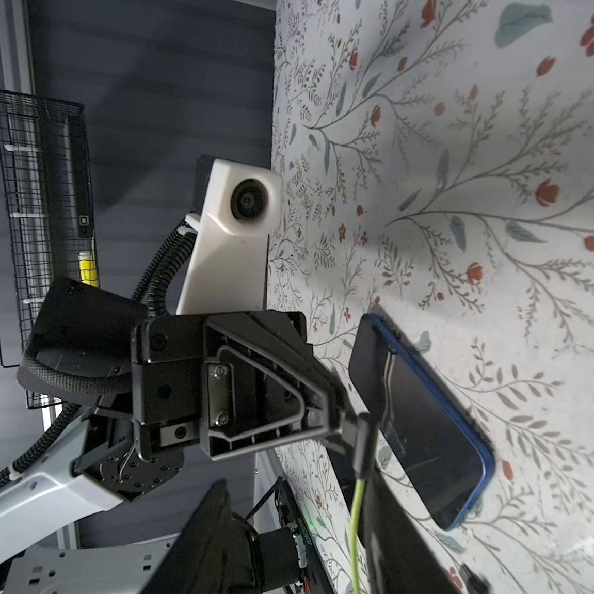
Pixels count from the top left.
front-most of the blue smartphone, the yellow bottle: The blue smartphone
